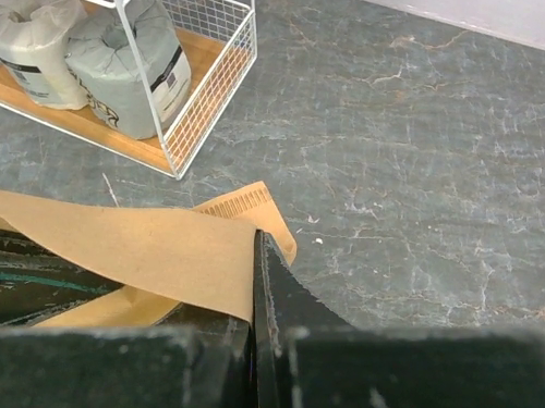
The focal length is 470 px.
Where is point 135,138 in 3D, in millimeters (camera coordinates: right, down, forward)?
(-156, -75, 530)

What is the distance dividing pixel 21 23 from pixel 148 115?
0.511ft

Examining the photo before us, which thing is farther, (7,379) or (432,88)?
(432,88)

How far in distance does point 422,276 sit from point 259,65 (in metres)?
0.321

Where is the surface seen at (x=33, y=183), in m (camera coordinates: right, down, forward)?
(-0.273, -0.024, 0.527)

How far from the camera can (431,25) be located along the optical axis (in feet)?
2.023

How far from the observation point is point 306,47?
60.3cm

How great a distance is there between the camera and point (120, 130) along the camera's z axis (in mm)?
522

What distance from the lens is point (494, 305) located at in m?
0.466

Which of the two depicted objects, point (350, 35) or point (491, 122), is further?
point (350, 35)

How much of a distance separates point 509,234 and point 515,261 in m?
0.030

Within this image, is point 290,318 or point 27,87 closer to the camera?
point 290,318

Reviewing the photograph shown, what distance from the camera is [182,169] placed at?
0.526m

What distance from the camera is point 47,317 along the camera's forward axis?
5.12 inches

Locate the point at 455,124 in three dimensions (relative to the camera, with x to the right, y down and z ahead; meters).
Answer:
(0.214, -0.094, 0.552)

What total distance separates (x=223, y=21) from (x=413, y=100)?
270 millimetres

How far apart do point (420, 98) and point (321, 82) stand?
0.121 metres

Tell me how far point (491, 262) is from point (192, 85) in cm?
38.3

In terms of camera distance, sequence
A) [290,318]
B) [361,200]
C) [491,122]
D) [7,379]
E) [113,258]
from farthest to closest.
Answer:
1. [491,122]
2. [361,200]
3. [113,258]
4. [290,318]
5. [7,379]

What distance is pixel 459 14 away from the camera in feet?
1.992

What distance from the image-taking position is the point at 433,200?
51.2cm

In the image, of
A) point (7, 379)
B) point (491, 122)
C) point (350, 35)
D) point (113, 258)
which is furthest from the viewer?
point (350, 35)

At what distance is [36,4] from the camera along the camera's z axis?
474 mm
